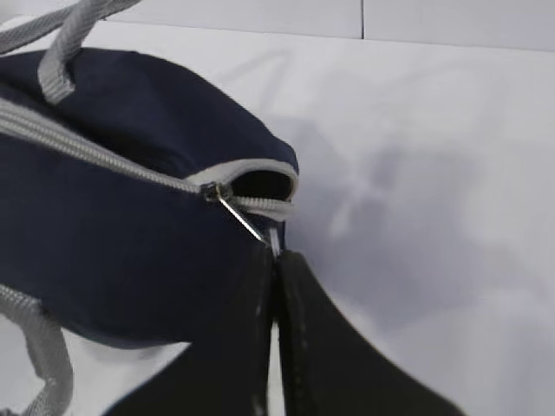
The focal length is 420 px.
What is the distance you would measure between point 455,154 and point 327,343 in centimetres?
32.3

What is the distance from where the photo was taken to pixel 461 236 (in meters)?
0.313

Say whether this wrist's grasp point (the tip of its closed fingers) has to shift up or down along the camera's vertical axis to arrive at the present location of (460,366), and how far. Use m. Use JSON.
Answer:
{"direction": "down", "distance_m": 0.081}

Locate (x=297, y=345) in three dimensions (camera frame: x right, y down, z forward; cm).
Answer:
(0.3, 2.7, 7.5)

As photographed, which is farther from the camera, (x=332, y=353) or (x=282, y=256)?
(x=282, y=256)

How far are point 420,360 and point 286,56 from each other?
1.144ft

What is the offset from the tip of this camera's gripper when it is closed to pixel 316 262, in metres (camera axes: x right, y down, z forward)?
(0.029, 0.027, 0.199)

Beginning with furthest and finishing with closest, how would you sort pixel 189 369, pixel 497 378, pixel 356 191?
pixel 356 191 > pixel 497 378 > pixel 189 369

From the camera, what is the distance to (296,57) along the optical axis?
482 mm

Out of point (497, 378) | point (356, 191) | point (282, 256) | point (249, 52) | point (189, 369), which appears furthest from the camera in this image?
point (249, 52)

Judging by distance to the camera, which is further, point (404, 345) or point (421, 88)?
point (421, 88)

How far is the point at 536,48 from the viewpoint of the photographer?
16.42 inches

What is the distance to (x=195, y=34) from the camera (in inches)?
22.12

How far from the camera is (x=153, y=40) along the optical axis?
1.876ft

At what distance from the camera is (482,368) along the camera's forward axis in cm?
26.0

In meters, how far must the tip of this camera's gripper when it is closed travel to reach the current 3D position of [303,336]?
0.044

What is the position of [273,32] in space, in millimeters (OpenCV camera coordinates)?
(-7, -200, 536)

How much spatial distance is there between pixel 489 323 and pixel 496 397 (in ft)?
0.144

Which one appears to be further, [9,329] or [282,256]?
[9,329]

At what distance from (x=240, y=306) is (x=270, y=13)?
48.8 centimetres

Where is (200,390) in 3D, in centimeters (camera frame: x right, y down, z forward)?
(-1.1, 2.8, 6.1)

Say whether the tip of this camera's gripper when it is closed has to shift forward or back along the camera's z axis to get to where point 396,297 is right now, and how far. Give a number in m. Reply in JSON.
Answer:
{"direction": "forward", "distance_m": 0.172}

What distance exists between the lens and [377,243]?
321mm

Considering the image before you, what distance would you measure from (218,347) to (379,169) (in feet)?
1.010

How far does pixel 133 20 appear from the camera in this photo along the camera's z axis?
0.609m

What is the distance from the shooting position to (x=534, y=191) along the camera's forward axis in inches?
12.79

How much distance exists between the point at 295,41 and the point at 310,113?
129 mm
